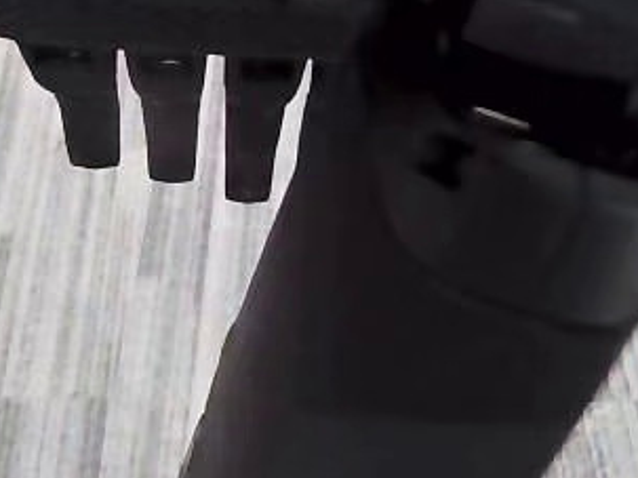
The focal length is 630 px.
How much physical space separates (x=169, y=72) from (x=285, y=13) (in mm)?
36

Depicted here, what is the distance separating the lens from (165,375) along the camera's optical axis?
1.852 feet

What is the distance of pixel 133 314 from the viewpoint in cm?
58.5

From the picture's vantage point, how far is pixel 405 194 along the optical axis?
0.074 meters

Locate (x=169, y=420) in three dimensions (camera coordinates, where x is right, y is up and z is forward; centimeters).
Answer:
(-13.2, -16.1, 54.8)

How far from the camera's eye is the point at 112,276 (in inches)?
23.56

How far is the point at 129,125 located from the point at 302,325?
0.639m

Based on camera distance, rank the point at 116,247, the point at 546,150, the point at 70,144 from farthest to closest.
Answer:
the point at 116,247 → the point at 70,144 → the point at 546,150

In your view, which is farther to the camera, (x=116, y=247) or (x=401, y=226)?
(x=116, y=247)

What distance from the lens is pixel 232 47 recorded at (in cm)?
6.9

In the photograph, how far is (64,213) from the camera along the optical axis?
24.40 inches

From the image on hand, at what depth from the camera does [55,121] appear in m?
0.668

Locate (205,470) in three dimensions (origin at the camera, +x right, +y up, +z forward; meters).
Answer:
(-0.022, -0.046, 0.123)

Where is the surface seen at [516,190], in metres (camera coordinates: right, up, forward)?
(0.021, 0.005, 0.068)

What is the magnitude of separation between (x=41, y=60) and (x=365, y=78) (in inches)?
2.12

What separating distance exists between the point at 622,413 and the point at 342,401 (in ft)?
2.030

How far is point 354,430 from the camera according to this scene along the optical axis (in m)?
0.095

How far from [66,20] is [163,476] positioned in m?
0.526

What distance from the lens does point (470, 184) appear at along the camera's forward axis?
0.229 feet

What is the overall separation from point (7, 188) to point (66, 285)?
0.129m

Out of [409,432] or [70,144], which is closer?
[409,432]

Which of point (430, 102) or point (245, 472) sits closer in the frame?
point (430, 102)

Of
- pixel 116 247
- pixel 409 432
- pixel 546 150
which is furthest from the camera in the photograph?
pixel 116 247
